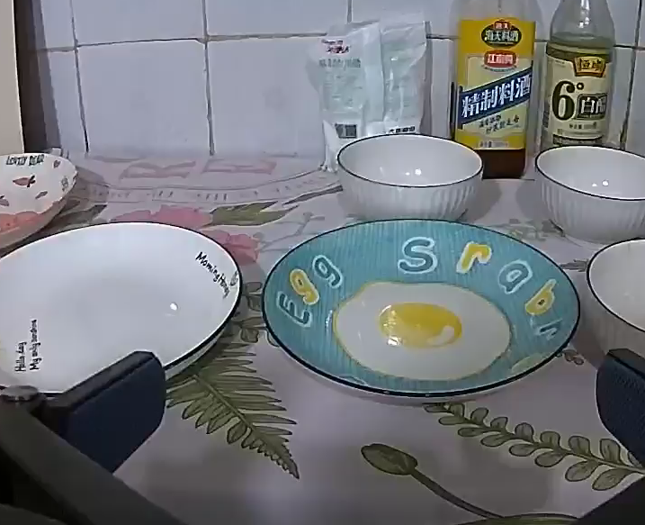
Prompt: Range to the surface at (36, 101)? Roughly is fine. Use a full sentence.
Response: In camera coordinates, the surface at (36, 101) has a depth of 28 inches.

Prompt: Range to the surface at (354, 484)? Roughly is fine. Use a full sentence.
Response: In camera coordinates, the surface at (354, 484) has a depth of 13 inches.

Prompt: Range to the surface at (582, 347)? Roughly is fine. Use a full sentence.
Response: In camera coordinates, the surface at (582, 347) has a depth of 16 inches.

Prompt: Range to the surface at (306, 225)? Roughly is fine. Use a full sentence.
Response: In camera coordinates, the surface at (306, 225) has a depth of 22 inches.

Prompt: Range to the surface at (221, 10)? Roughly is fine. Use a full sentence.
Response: In camera coordinates, the surface at (221, 10) has a depth of 26 inches.

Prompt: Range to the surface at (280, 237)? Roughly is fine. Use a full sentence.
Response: In camera coordinates, the surface at (280, 237) has a depth of 22 inches.

